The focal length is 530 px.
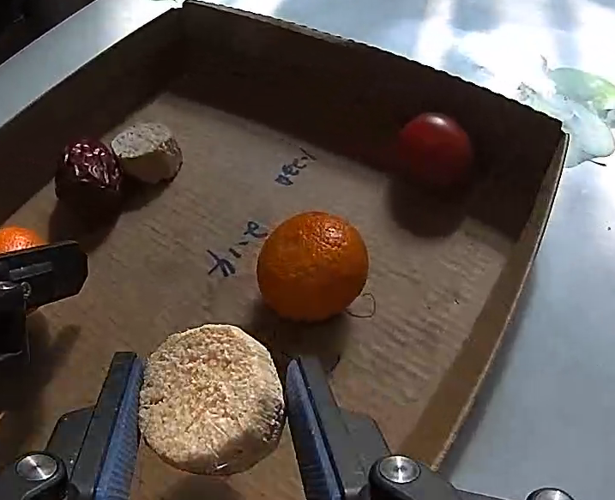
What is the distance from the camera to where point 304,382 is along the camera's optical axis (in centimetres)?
10.7

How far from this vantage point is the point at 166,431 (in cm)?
10.2

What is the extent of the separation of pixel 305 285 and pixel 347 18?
0.683 feet

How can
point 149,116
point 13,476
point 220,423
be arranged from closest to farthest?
point 13,476
point 220,423
point 149,116

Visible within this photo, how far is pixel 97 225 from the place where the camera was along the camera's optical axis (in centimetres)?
20.5

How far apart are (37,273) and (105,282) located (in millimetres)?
45

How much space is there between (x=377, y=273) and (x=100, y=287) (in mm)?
102

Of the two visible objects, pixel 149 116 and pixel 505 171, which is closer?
pixel 505 171

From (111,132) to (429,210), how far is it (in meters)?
0.155

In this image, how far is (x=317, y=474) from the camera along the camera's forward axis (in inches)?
3.33

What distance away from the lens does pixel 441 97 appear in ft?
0.675

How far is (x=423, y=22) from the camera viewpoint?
0.294 metres

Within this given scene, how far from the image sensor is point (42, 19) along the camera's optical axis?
5.192ft

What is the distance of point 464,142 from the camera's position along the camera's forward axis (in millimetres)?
192

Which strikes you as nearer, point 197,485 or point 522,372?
point 197,485

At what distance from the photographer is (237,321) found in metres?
0.177

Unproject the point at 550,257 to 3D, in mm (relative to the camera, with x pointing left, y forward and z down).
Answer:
(-96, 191, 4)

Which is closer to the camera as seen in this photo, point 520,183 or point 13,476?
point 13,476

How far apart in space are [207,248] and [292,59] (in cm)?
10.5

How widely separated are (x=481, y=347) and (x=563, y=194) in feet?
0.339

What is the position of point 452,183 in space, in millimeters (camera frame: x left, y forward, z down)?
(-57, 200, -25)

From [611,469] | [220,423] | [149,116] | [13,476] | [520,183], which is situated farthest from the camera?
[149,116]

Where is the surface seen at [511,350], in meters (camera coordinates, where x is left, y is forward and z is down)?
(-0.071, 0.170, 0.034)
